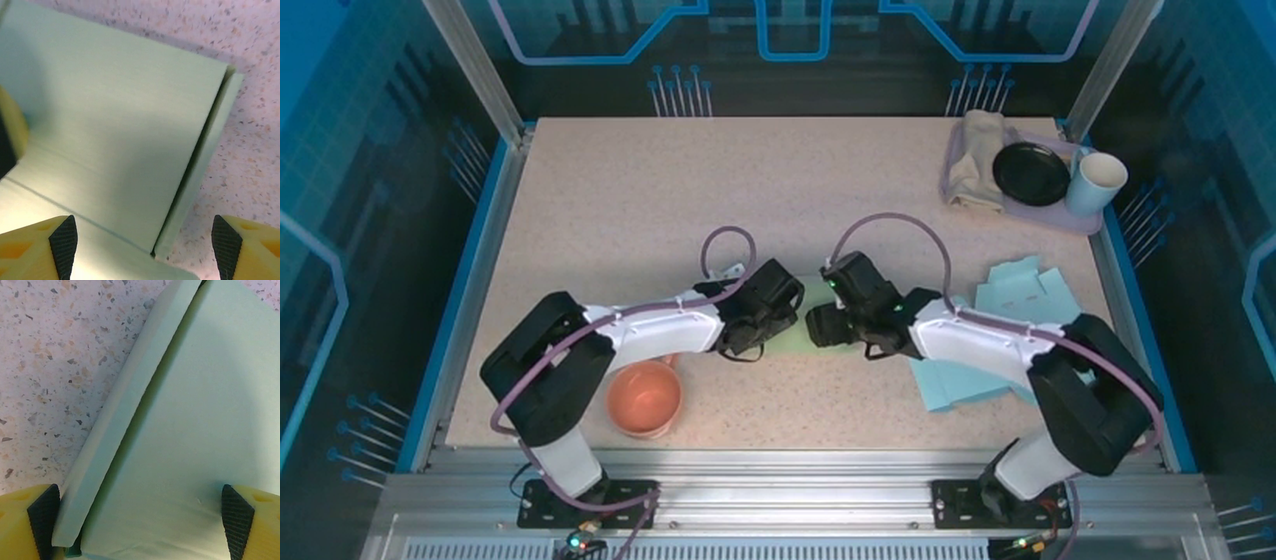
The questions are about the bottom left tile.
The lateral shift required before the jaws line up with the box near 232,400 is 3 centimetres to the right.
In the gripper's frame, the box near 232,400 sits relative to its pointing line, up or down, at 3 centimetres up.
